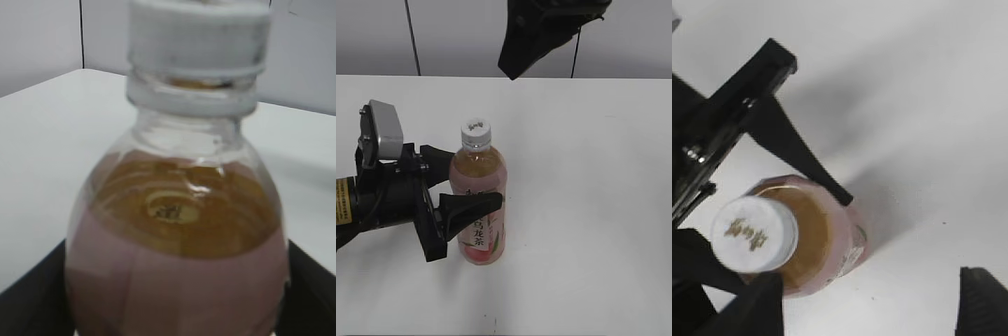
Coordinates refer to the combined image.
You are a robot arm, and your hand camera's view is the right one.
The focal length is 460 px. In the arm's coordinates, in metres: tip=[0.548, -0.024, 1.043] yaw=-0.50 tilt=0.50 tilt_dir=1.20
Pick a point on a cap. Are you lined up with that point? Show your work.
Cap: pixel (754, 234)
Spot straight below the gripper: (889, 259)
Offset right in the picture ≈ -0.048 m
Offset up in the picture ≈ 0.019 m
Picture right, in the arm's axes = (cos(yaw), sin(yaw)) = (cos(-0.50), sin(-0.50)) = (0.878, -0.479)
Picture up, in the arm's axes = (-sin(yaw), cos(yaw)) = (0.479, 0.878)
Move = offset right × picture right + offset up × picture up = -0.048 × (0.878, -0.479) + 0.019 × (0.479, 0.878) = (-0.033, 0.040) m
New position = tip + move = (0.548, -0.024) + (-0.033, 0.040) = (0.515, 0.016) m
Length of the move = √((-0.033)² + 0.040²) = 0.052 m
Lined up (within 0.02 m)? 0.052 ≥ 0.02, so no
